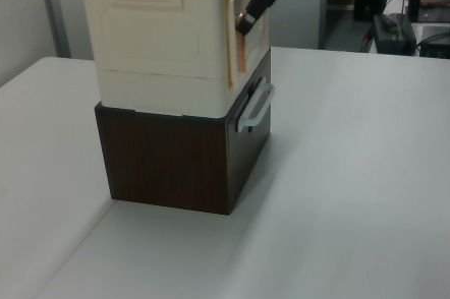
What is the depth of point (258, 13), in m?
0.989
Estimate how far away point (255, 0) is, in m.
0.969
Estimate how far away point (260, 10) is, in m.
0.981
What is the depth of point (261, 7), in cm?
97.4
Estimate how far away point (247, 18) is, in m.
1.021
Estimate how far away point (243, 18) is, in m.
1.021
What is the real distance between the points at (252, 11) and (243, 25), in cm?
4.0
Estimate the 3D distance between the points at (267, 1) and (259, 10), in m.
0.029
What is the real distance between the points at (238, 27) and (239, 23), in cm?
1.2
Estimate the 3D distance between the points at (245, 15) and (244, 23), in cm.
1.3
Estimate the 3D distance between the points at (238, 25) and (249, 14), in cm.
2.7
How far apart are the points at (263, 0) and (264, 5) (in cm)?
0.9
